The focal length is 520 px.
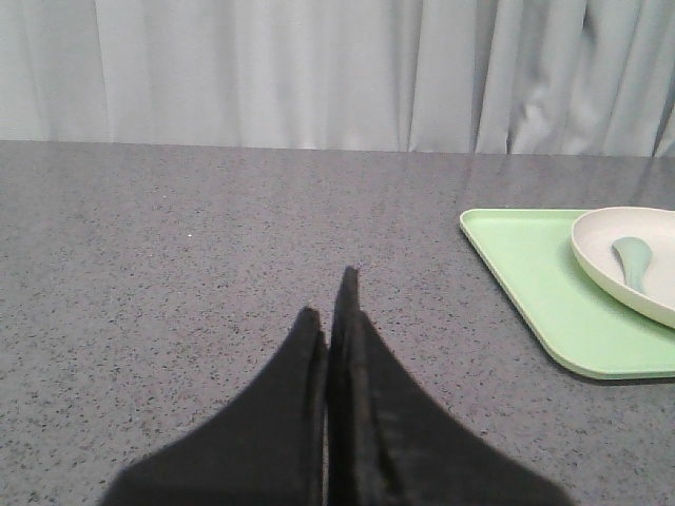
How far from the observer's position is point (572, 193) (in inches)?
27.93

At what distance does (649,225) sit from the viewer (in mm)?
583

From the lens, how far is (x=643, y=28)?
2.500 ft

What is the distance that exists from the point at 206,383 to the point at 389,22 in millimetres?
558

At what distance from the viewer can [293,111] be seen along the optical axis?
2.509 ft

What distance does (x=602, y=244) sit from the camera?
0.553 metres

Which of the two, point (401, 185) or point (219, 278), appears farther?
point (401, 185)

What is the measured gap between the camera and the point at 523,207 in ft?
2.147

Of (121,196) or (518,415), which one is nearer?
(518,415)

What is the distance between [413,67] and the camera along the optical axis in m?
0.754

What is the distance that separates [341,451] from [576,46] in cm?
82.1

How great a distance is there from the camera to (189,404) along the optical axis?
13.16 inches

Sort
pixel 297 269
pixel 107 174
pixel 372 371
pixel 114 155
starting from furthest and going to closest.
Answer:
pixel 114 155 > pixel 107 174 > pixel 297 269 > pixel 372 371

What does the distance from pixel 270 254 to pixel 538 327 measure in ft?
0.822

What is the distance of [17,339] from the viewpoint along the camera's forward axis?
0.377 m

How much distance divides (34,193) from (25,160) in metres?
0.115

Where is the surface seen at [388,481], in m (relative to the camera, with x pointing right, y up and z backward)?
(0.006, -0.030, -0.063)

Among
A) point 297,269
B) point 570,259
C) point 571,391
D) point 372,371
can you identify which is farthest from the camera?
point 570,259

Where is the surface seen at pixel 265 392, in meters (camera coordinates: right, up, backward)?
(-0.012, -0.026, -0.082)

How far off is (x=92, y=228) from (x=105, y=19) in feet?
1.022

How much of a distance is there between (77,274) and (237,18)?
412mm

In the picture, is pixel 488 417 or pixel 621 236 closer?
pixel 488 417

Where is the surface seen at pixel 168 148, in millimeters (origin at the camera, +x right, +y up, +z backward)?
(-247, 118, -752)
